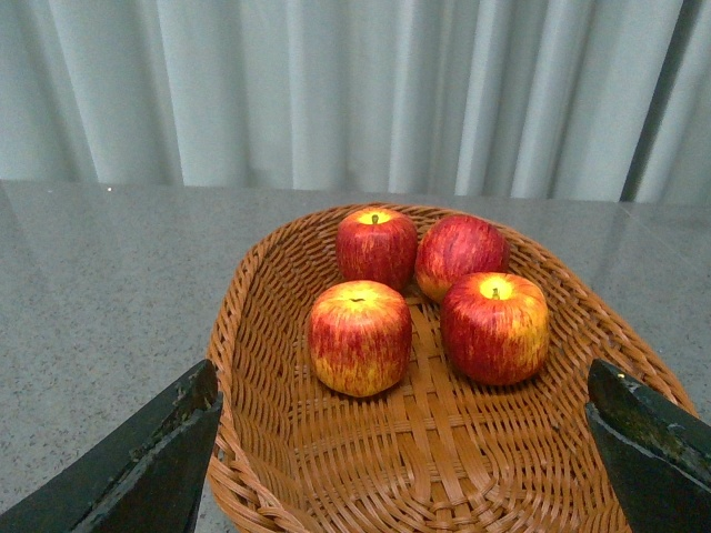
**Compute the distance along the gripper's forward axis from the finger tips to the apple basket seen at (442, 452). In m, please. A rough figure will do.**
0.09 m

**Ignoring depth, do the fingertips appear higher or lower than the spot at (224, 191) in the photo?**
Lower

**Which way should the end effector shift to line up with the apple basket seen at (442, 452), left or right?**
Right

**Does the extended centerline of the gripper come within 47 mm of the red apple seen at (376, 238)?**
Nope

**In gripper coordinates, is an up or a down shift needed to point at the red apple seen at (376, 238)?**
Down

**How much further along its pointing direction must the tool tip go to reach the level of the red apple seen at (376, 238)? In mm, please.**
228 mm

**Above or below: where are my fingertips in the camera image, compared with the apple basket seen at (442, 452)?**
Above

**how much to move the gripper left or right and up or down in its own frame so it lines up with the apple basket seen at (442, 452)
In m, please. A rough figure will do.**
0.04 m to the right, 0.14 m down

